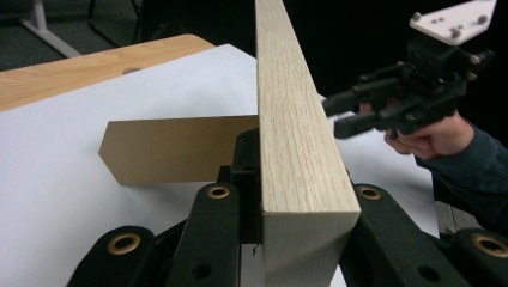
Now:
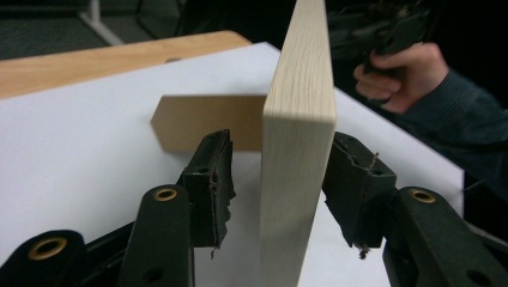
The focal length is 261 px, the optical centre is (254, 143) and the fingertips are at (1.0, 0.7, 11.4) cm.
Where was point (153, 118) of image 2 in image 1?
[102, 148]
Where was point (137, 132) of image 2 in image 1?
[84, 163]
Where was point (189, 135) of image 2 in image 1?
[148, 166]
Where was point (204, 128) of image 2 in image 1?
[164, 155]
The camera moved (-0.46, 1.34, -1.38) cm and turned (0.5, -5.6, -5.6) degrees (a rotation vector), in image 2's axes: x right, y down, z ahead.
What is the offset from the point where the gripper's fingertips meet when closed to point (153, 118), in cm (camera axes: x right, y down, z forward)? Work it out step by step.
Match in image 1: (102, 148)
Lens distortion: too large to triangulate
Depth by eye: about 30.5 cm
Right of the camera = (x - centre x) * depth / focal length = (153 - 254) * 30.5 / 261 = -11.8 cm
Down from the camera = (y - centre y) * depth / focal length = (118 - 143) * 30.5 / 261 = -2.9 cm
From the fingertips = (right, down, depth) - fingertips = (-11.8, -2.9, 30.5) - (1.0, 0.7, 11.4) = (-12.8, -3.6, 19.1) cm
Would closing now pinch that exact spot? no
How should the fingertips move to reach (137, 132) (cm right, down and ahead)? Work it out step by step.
Match in image 1: (84, 163)
Lens distortion: too large to triangulate
Depth by eye: about 29.4 cm
Right of the camera = (x - centre x) * depth / focal length = (137 - 254) * 29.4 / 261 = -13.2 cm
Down from the camera = (y - centre y) * depth / focal length = (132 - 143) * 29.4 / 261 = -1.2 cm
From the fingertips = (right, down, depth) - fingertips = (-13.2, -1.2, 29.4) - (1.0, 0.7, 11.4) = (-14.2, -1.9, 18.0) cm
Would closing now pinch that exact spot? no
